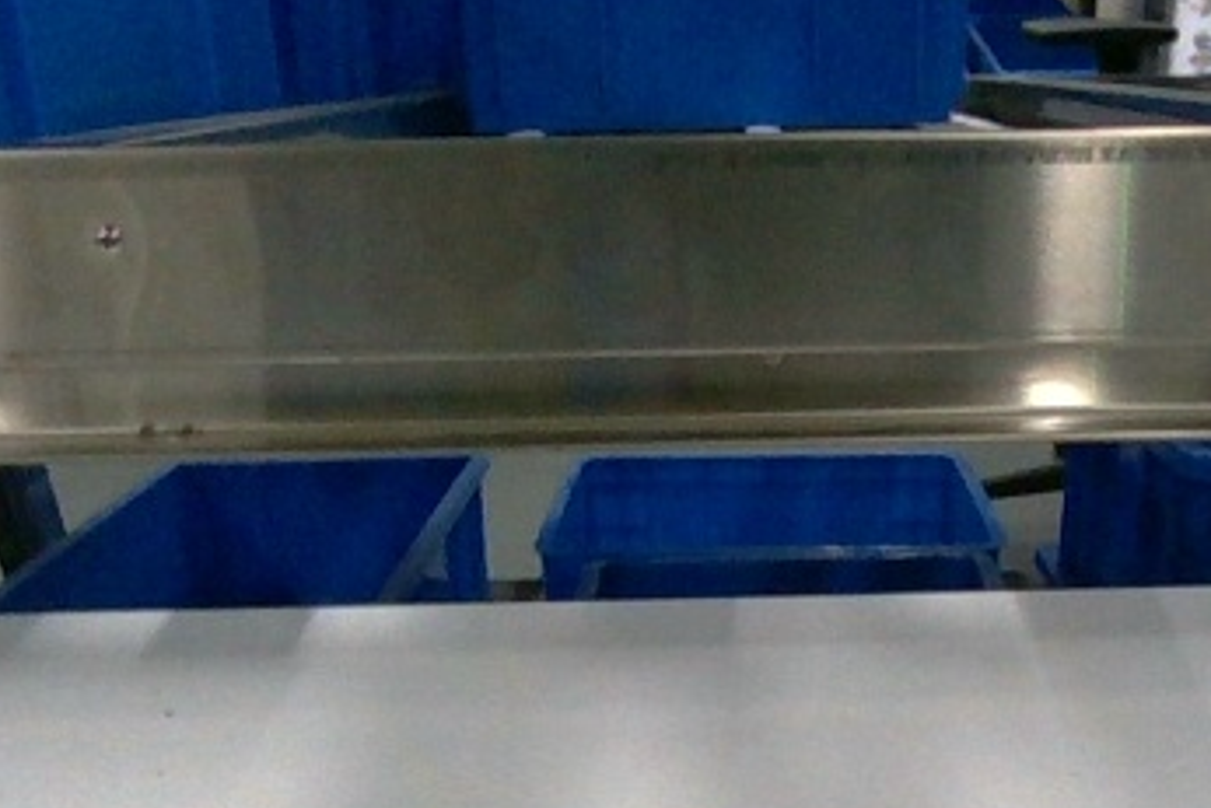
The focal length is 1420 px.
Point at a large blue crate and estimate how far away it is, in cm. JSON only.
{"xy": [208, 505], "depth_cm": 142.2}
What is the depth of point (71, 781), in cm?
45.5
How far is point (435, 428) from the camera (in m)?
0.466
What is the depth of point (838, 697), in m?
0.490
